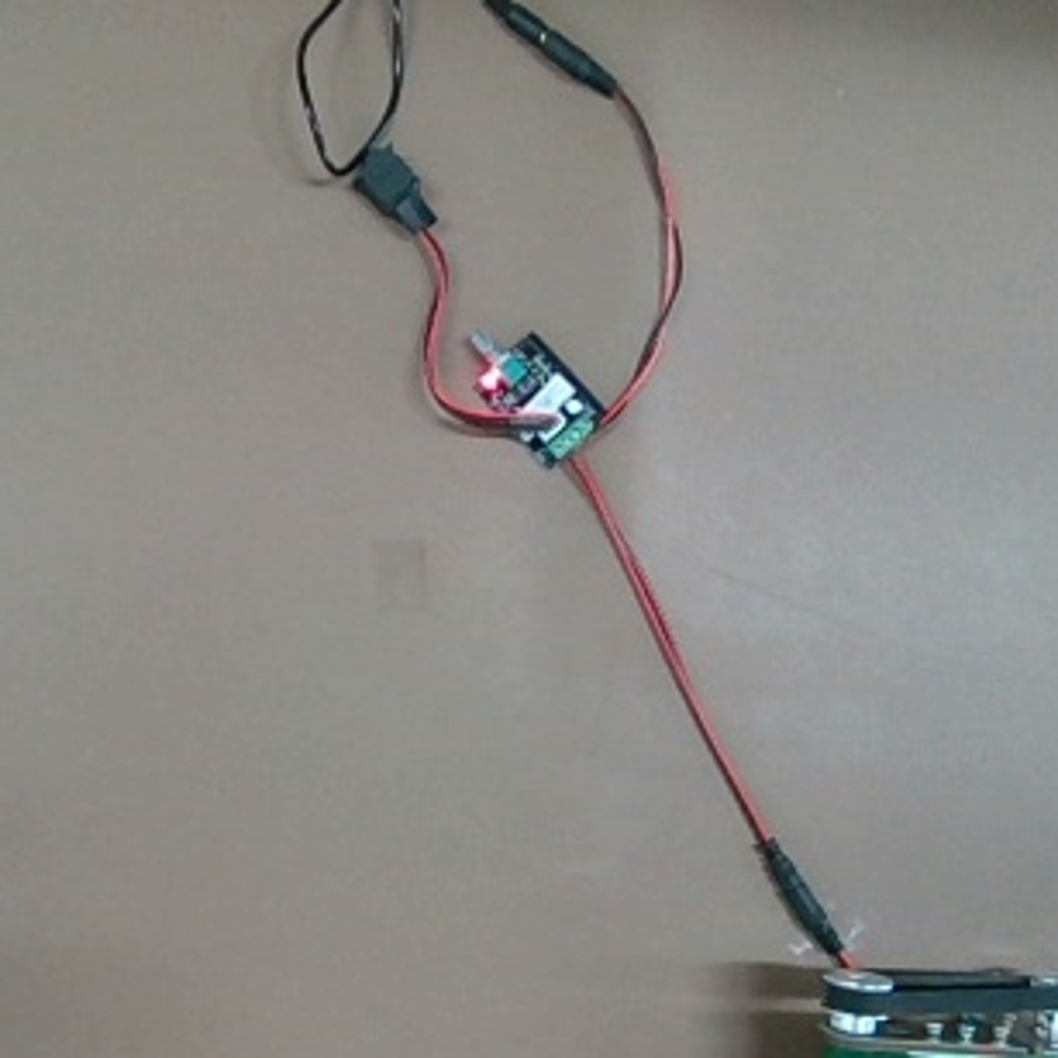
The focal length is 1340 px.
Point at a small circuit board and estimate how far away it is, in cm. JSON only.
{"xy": [525, 380], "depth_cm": 56.9}
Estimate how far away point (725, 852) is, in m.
0.595
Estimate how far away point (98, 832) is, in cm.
57.8
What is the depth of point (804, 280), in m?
0.582
